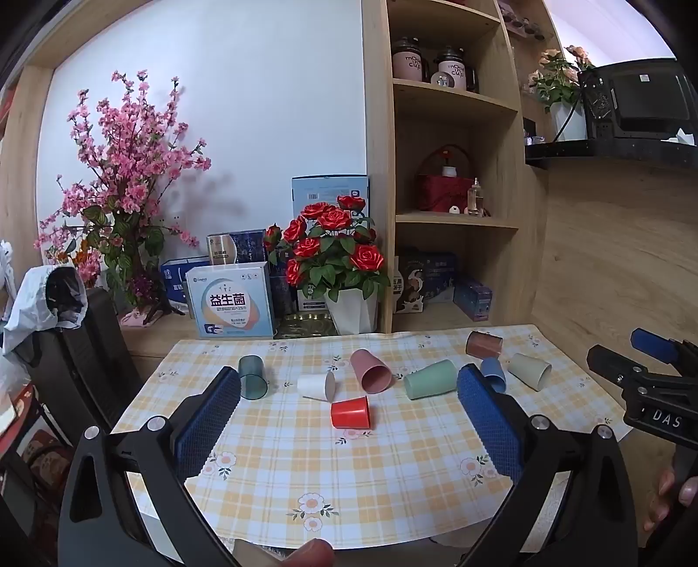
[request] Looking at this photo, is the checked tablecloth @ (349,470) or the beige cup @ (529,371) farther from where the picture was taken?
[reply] The beige cup
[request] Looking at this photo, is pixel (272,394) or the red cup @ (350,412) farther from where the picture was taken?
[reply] Pixel (272,394)
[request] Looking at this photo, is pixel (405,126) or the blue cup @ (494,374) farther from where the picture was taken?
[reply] Pixel (405,126)
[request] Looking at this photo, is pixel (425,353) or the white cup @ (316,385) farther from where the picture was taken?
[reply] Pixel (425,353)
